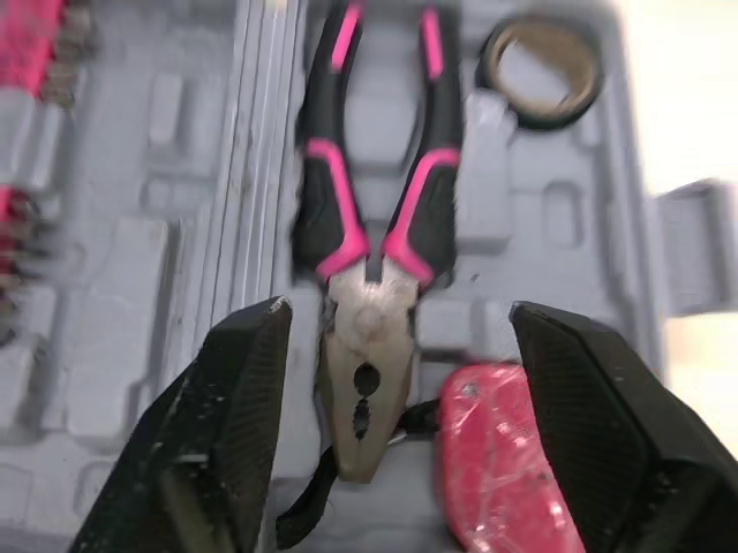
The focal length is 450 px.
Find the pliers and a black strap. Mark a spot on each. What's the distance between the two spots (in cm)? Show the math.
Pliers: pixel (367, 348), depth ≈ 13.1 cm
Black strap: pixel (295, 523), depth ≈ 12.2 cm
Offset across the image ≈ 5.0 cm
Depth offset = 13.1 - 12.2 = 0.9 cm
Straight-line distance = sqrt(offset across the image^2 + depth offset^2) = sqrt(5.0^2 + 0.9^2) = 5.1 cm
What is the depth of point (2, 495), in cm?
12.1
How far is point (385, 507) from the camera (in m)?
0.129
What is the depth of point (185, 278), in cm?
13.1
